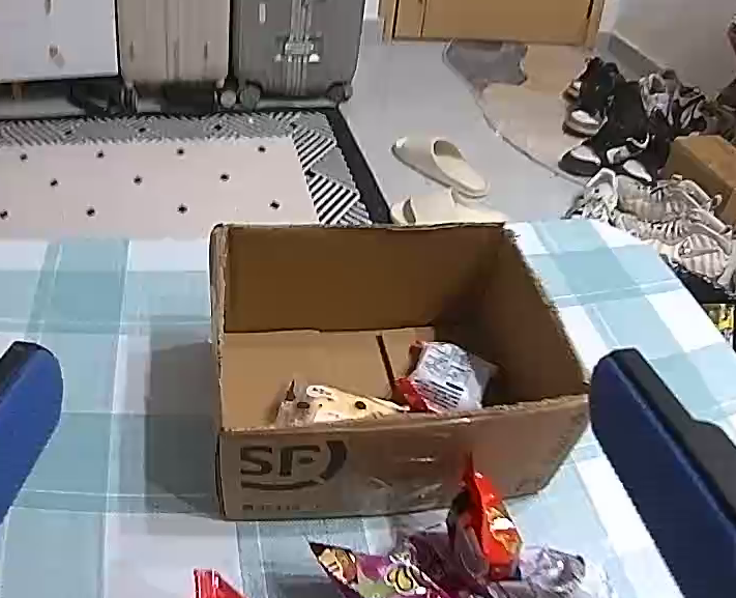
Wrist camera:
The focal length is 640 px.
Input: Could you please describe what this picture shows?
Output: An open cardboard box with a couple of snack packets inside sits on a checked tablecloth, with more colourful packets in front of it and shoes, suitcases and a rug on the floor beyond.
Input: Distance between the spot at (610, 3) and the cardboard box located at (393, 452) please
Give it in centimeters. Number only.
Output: 331.2
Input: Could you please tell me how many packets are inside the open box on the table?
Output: There are two packets inside the box.
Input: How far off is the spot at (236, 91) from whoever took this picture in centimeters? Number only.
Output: 205.9
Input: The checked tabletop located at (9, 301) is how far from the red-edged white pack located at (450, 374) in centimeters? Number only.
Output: 42.2
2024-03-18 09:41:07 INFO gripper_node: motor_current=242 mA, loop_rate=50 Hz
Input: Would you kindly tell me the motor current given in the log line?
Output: 242 mA
